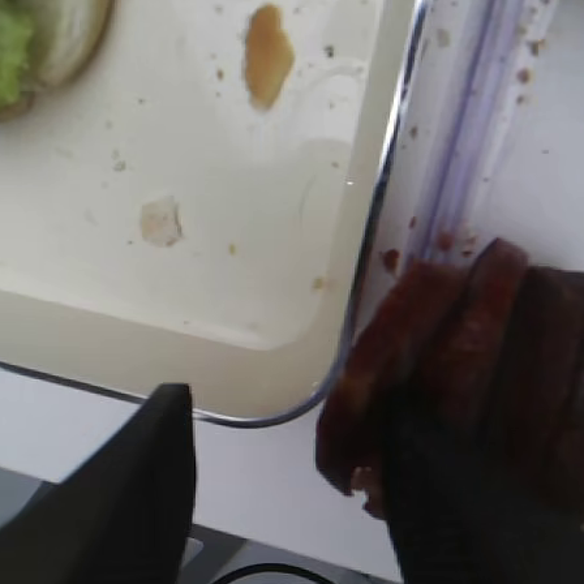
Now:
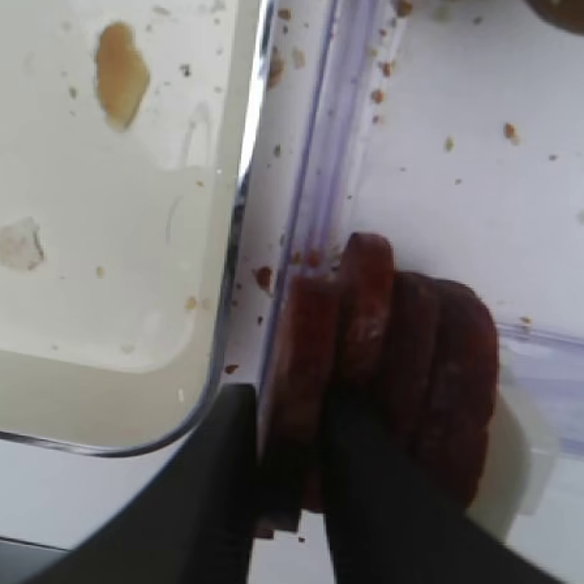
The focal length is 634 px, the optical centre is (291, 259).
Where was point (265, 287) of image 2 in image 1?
[391, 270]
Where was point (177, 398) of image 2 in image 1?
[299, 377]
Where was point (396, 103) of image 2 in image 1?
[543, 82]
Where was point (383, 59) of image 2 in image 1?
[532, 37]
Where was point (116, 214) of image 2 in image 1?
[252, 193]
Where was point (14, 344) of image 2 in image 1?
[149, 316]
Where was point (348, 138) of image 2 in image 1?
[489, 119]
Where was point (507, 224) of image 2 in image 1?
out of view
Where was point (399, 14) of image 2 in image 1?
out of view
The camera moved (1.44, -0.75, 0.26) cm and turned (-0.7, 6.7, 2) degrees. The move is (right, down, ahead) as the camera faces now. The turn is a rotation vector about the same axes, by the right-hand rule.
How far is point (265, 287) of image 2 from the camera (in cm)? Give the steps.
In image 1: (391, 270)
Lens distortion: small
Corrected for the turn = (391, 270) rotated by (0.7, -6.7, -2) degrees = (316, 260)
Shift in x = 316 - 265 = 51 px
Pixels from centre = 316 - 291 = 25 px
Depth = (focal length × move right - pixels from centre × move ahead) / shift = (634 × 1.44 - 25 × 0.26) / 51 = (912.96 - 6.5) / 51 = 906.46 / 51 = 17.8 cm
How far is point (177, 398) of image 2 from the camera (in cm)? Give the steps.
In image 1: (299, 377)
Lens distortion: small
Corrected for the turn = (299, 377) rotated by (0.7, -6.7, -2) degrees = (229, 371)
Shift in x = 229 - 177 = 52 px
Pixels from centre = 229 - 291 = -62 px
Depth = (focal length × move right - pixels from centre × move ahead) / shift = (634 × 1.44 - (-62) × 0.26) / 52 = (912.96 - (-16.12)) / 52 = 929.08 / 52 = 17.9 cm
